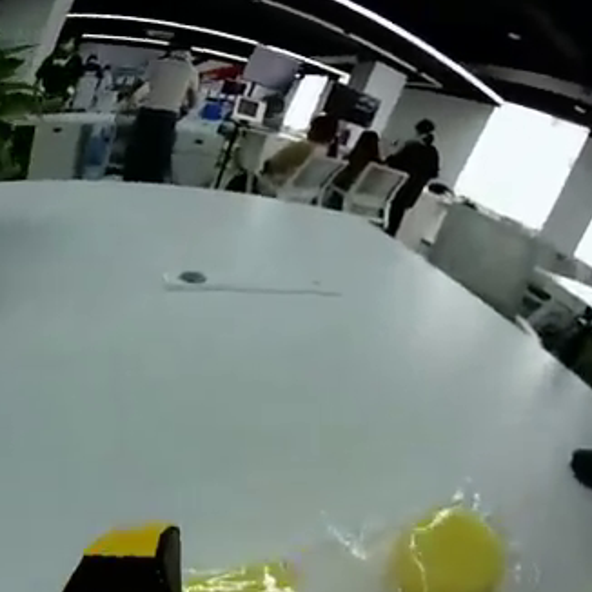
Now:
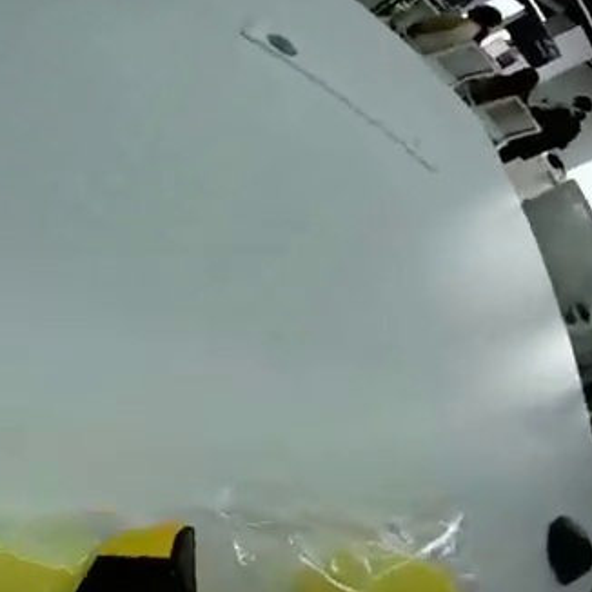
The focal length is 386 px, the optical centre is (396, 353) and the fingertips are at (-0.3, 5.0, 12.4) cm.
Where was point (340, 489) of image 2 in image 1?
[394, 503]
